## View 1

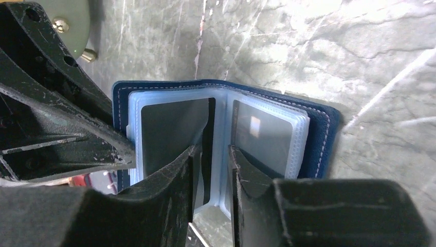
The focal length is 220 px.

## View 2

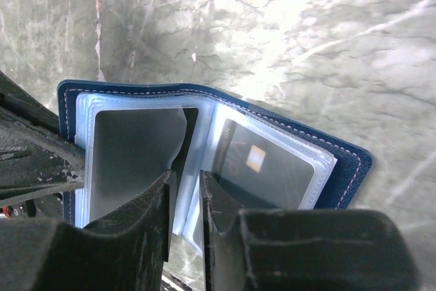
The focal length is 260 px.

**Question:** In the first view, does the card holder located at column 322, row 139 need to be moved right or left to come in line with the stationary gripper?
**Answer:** left

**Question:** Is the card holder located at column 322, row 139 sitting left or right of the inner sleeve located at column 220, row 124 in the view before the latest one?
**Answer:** right

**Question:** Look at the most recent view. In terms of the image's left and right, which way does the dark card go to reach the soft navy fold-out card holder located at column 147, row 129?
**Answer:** left

